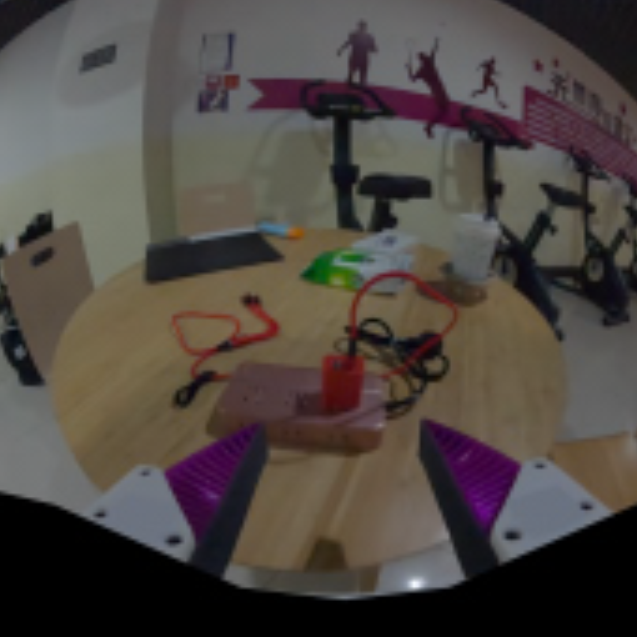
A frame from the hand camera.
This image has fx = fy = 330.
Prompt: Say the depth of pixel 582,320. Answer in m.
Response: roughly 2.029 m

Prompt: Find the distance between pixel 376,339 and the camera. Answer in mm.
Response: roughly 418 mm

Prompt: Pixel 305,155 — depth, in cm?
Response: roughly 198.0 cm

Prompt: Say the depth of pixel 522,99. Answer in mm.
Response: roughly 1869 mm

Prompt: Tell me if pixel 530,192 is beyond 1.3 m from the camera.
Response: yes

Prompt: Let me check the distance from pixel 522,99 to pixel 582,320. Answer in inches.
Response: roughly 76.6 in

